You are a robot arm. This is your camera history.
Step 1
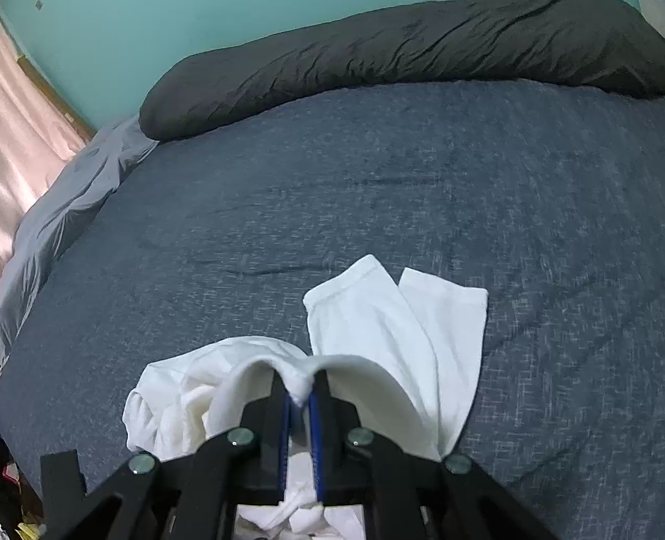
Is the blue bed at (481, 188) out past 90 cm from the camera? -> No
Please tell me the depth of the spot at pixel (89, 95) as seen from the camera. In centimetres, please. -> 119.3 cm
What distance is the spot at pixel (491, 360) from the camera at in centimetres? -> 27.8 cm
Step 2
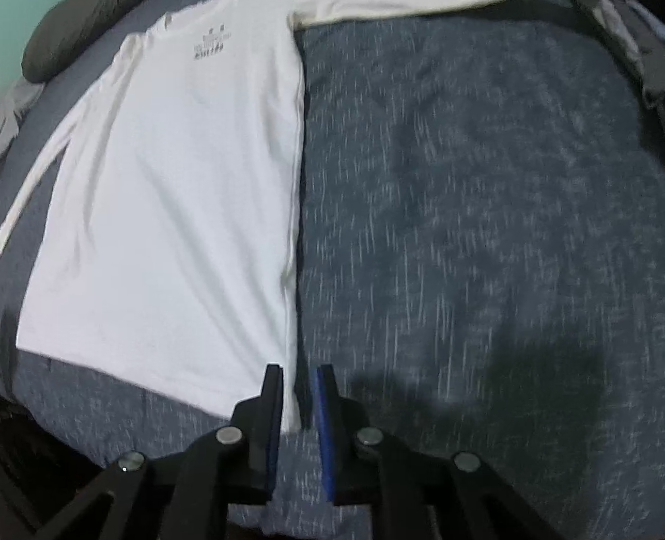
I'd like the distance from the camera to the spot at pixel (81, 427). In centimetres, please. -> 20.4 cm
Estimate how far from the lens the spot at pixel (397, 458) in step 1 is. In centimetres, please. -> 7.1 cm
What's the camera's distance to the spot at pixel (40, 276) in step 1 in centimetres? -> 69.4 cm
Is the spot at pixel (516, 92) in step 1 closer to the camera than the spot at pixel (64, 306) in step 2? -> No
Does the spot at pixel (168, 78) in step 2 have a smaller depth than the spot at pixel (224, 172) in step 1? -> Yes
